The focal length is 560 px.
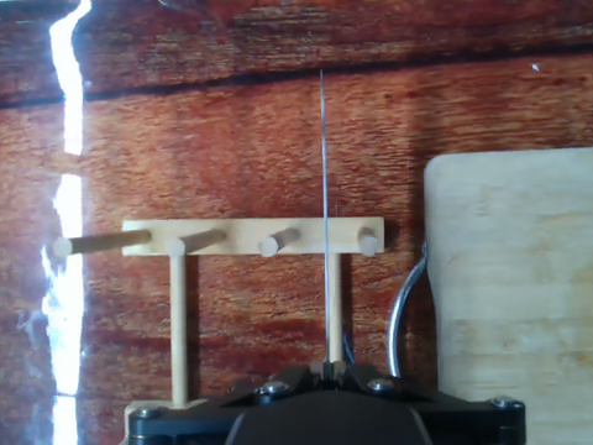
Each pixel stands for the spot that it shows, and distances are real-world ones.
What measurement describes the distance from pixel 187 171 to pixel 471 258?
7.15 inches

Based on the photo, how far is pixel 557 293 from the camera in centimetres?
31.9

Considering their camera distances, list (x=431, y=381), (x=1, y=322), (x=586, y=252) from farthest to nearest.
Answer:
(x=1, y=322) > (x=431, y=381) > (x=586, y=252)

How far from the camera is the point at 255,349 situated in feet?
1.161

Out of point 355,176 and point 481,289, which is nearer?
point 481,289

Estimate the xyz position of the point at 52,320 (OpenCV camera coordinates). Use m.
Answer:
(-0.152, 0.061, 0.364)

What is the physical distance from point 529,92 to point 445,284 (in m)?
0.130

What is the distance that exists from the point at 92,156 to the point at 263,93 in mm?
114

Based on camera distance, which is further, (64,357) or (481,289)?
(64,357)

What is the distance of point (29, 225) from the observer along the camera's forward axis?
0.363 metres

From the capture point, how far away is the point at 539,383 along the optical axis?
1.058 feet

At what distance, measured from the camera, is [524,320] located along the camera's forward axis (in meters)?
0.322

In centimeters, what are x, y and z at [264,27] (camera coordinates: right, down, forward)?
(-1.9, -12.0, 34.7)

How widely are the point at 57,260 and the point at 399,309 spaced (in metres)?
0.215

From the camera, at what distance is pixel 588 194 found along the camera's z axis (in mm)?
316

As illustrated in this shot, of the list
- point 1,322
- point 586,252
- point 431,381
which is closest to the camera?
point 586,252

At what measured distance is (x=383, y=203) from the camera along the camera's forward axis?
34.4cm

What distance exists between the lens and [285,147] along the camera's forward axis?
0.348 metres

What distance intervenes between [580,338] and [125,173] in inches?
11.51

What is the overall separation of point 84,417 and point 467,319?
246 millimetres

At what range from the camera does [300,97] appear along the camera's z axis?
346 mm

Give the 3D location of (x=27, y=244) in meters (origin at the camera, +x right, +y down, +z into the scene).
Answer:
(-0.167, 0.013, 0.364)
